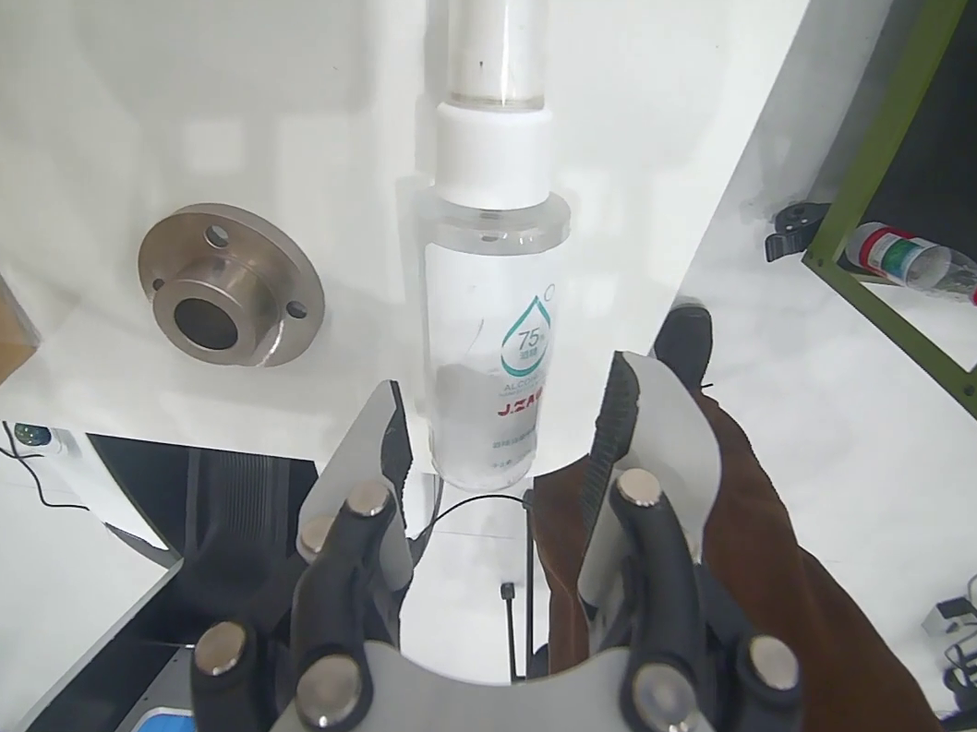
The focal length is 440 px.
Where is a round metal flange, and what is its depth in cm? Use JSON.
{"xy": [228, 283], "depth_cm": 12.5}
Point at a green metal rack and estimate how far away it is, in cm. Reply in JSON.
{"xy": [950, 196], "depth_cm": 56.9}
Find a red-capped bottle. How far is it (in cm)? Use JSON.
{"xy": [926, 269], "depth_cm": 54.5}
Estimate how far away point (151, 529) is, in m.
0.682
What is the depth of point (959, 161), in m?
0.538
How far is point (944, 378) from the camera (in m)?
0.442
